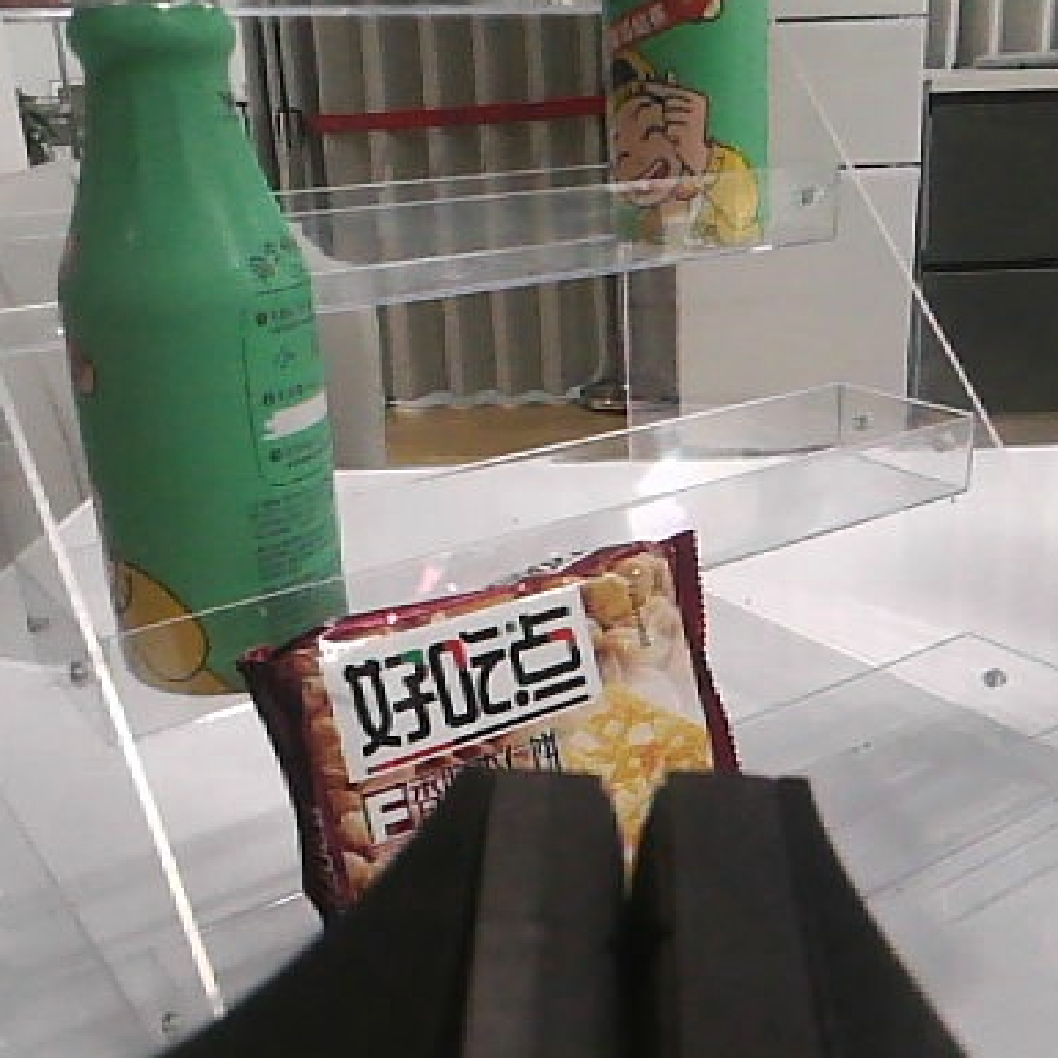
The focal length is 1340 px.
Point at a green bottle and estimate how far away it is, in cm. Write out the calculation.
Location: (182, 278)
Opposite edges: (66, 342), (313, 303)
Size in pixels = √((313 - 66)² + (342 - 303)²) = 250 px
Real size ≈ 6.4 cm
Depth = focal length · real size / size in pixels = 1340 · 6.4 / 250 = 34.3 cm
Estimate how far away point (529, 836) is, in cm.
10.3
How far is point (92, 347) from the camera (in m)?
0.35
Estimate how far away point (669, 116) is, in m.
0.52
